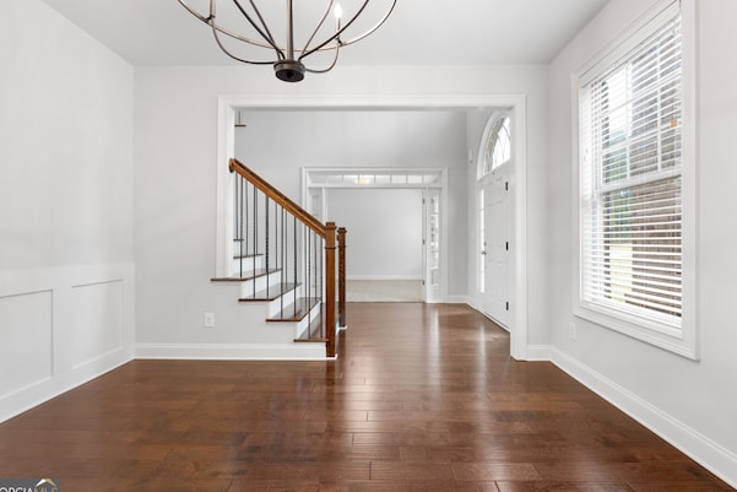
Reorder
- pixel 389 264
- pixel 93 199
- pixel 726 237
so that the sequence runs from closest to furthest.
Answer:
pixel 726 237 < pixel 93 199 < pixel 389 264

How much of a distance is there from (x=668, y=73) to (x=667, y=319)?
1.29m

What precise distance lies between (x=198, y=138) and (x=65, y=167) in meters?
1.03

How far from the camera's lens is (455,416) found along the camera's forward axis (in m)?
2.25

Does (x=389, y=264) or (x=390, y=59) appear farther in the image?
(x=389, y=264)

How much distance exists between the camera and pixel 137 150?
136 inches

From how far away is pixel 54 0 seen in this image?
2.50m

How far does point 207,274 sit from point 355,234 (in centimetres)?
666

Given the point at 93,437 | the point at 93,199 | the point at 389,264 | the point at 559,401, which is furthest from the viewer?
the point at 389,264

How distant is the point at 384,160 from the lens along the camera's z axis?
638 cm

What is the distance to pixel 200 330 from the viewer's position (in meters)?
3.44

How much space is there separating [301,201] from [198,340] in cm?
324

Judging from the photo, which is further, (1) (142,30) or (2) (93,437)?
(1) (142,30)

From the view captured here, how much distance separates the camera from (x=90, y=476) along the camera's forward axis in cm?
171

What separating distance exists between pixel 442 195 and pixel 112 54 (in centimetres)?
467

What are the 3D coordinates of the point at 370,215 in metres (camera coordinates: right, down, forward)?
(0.07, -0.80, 10.06)

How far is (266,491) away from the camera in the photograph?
1592 mm

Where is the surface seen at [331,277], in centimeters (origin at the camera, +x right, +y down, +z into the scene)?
(-32, 28, 342)

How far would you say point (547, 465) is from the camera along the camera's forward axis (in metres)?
1.75

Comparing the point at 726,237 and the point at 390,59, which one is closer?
the point at 726,237

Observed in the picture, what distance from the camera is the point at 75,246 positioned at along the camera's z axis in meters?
2.80

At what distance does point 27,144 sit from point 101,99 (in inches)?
32.7

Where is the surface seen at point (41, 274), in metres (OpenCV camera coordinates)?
(-2.08, 0.18, 2.50)
